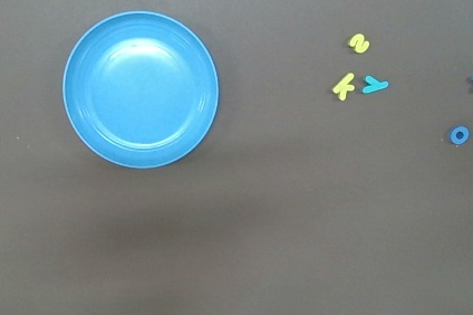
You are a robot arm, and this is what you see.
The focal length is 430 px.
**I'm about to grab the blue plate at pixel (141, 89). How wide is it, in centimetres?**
About 19.7 cm across.

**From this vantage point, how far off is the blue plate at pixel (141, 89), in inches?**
I'd say 22.4 in.

